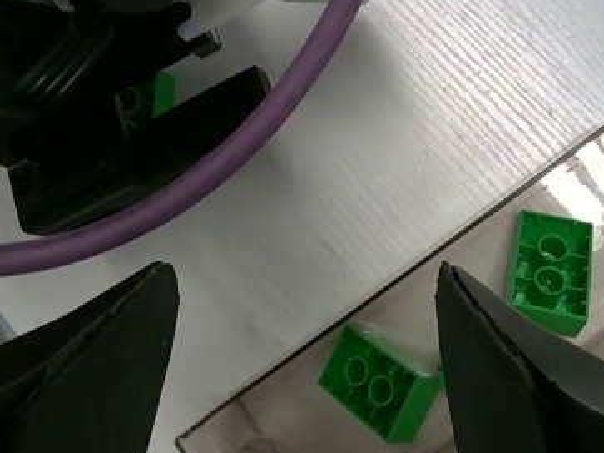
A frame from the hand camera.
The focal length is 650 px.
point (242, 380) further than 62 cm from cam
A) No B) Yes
A
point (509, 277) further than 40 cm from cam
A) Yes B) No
B
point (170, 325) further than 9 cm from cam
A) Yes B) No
A
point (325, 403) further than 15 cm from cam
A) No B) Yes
B
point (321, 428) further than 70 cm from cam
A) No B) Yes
A
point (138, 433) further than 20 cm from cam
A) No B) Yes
A
